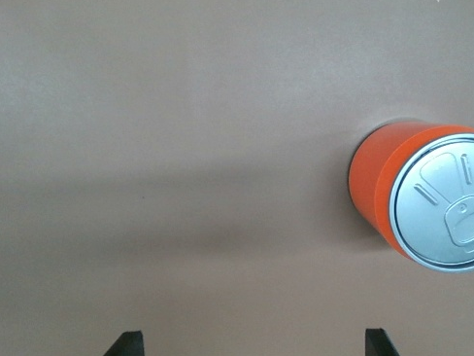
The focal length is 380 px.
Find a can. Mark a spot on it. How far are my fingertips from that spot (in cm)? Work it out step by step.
Where the fingertips would meet: at (255, 335), depth ≈ 16.4 cm
Can: at (443, 191), depth ≈ 42.5 cm
Forward = object depth − fingertip depth = 42.5 − 16.4 = 26.1 cm
Right of the fingertips ≈ 19.6 cm
Down from the fingertips ≈ -6.8 cm
Distance = √(forward² + right² + down²) = √(26.1² + 19.6² + (-6.8)²) = 33.3 cm
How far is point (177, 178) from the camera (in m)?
0.627
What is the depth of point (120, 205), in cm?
63.8
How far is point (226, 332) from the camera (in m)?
0.693
